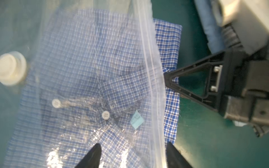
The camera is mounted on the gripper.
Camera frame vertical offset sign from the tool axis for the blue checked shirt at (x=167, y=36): Up.
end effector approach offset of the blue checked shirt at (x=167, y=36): 12.6 cm.
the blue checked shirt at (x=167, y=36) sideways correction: 6.1 cm to the right.
